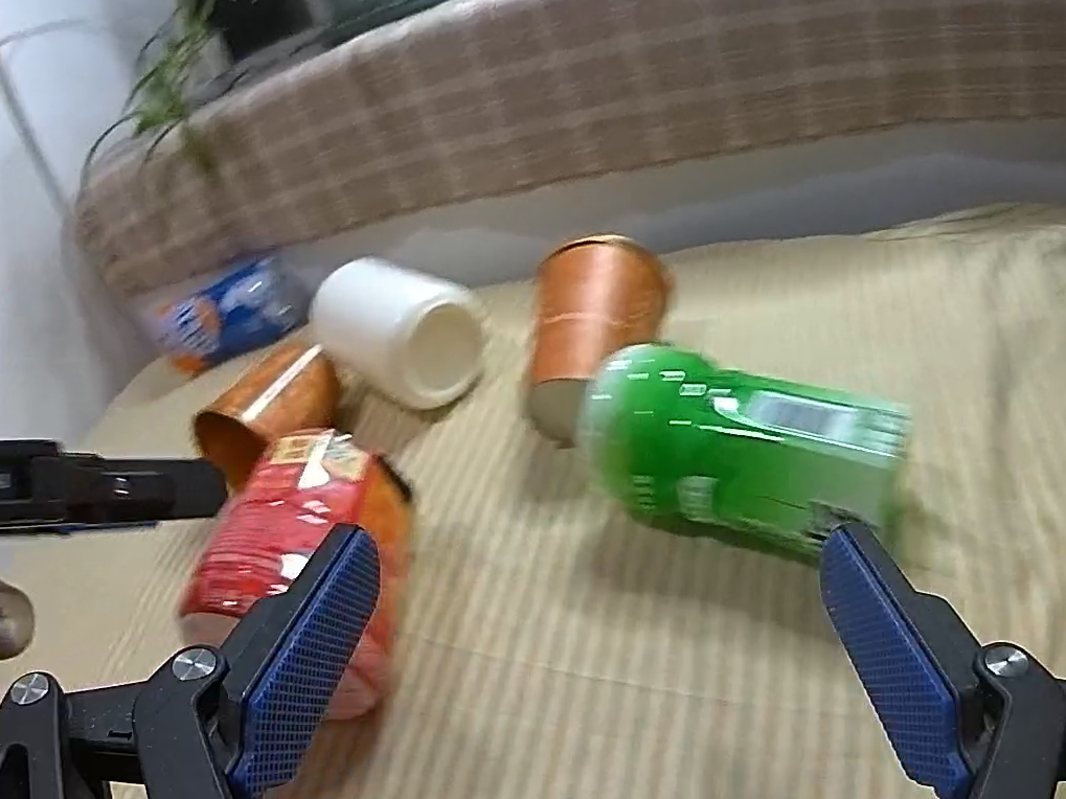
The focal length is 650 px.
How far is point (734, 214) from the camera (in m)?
0.418
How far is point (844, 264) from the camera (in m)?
0.358
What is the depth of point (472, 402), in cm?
35.8
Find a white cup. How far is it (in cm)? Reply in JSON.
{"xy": [412, 334], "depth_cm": 32.4}
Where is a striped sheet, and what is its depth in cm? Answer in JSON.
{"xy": [627, 786], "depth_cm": 17.8}
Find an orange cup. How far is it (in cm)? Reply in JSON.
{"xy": [604, 291], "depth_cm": 30.1}
